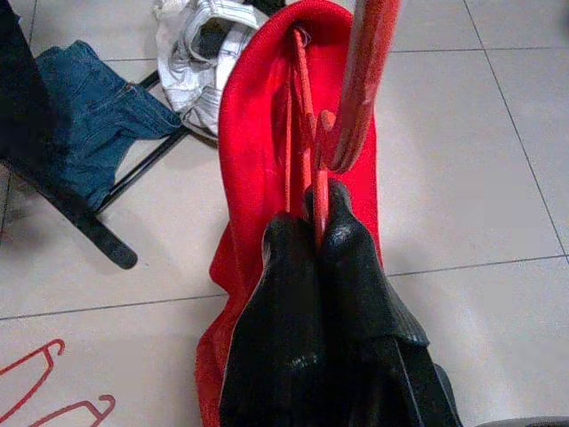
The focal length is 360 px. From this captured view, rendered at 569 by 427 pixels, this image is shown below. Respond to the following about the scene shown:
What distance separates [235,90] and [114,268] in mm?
607

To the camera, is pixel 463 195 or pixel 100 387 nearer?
pixel 100 387

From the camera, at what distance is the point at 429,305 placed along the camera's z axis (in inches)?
27.44

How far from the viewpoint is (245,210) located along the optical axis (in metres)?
0.140

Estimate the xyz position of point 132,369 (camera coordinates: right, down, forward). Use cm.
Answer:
(-25.5, 25.6, 59.7)

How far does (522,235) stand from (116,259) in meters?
0.813

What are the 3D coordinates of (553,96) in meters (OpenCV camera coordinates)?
(0.666, -0.294, 0.900)

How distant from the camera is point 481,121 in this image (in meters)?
0.855

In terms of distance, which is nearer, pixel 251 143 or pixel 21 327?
pixel 251 143

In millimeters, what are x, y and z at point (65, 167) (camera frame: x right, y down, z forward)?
(-402, -85, 657)

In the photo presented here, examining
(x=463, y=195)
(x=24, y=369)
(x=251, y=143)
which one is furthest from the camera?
(x=463, y=195)

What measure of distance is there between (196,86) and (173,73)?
5.8 cm

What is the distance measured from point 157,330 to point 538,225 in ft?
2.630

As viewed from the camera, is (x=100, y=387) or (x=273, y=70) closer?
(x=273, y=70)

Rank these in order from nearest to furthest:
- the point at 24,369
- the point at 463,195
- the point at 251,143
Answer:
the point at 251,143
the point at 24,369
the point at 463,195

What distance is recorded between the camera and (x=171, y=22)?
786 millimetres

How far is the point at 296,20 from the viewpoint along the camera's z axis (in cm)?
13.3

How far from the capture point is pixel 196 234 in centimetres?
68.9

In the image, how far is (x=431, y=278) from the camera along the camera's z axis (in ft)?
2.347

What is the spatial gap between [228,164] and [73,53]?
0.774 metres

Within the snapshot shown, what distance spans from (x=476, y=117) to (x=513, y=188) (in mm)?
187

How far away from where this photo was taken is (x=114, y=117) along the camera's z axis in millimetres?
702

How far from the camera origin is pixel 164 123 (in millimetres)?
719
